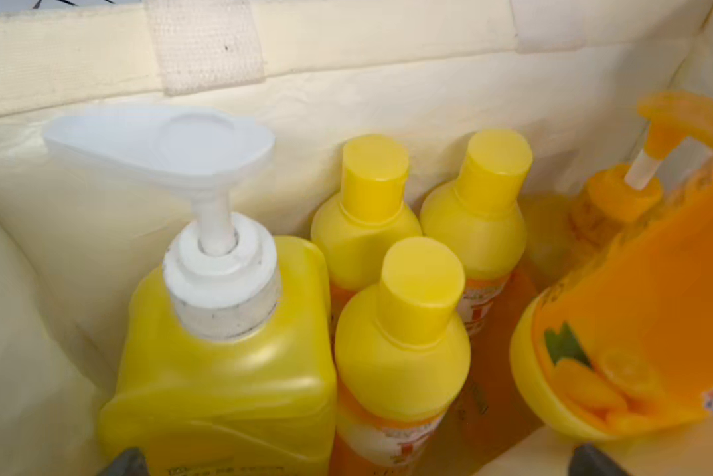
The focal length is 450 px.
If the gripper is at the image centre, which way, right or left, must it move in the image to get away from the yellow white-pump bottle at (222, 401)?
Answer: Right
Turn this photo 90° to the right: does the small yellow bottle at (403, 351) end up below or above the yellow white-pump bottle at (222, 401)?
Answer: Below
